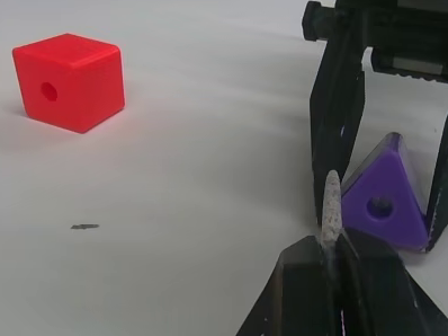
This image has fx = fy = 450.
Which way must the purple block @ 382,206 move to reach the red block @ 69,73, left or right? Left
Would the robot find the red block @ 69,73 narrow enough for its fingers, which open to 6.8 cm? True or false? True
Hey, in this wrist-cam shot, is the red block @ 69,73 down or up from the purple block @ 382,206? Up
